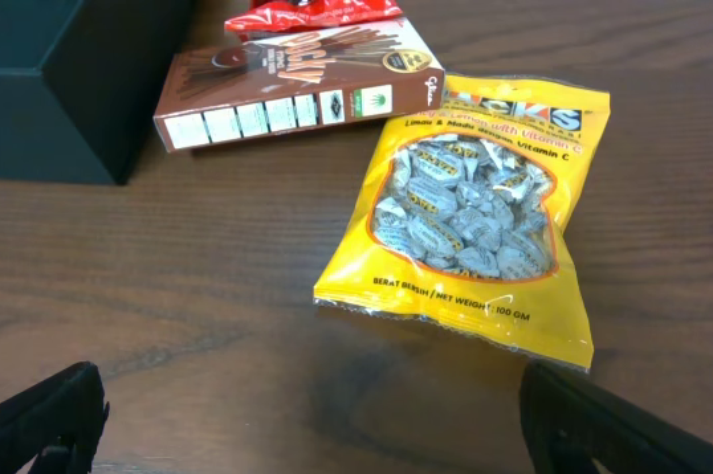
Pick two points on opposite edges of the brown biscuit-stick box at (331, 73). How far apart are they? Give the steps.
Physical size ≈ 14.4 cm
Opposite edges: (158, 101), (434, 57)
Size in the image = √((434 − 158)² + (101 − 57)²) = 279 px
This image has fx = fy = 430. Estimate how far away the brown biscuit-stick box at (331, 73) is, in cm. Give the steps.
Depth = focal length × physical size ÷ size in the image = 430 × 14.4 ÷ 279 = 22.2 cm
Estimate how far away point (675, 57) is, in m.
0.27
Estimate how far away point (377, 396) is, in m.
0.18
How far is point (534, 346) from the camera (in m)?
0.17
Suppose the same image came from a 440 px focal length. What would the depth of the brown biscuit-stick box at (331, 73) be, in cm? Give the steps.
Depth = focal length × physical size ÷ size in the image = 440 × 14.4 ÷ 279 = 22.7 cm
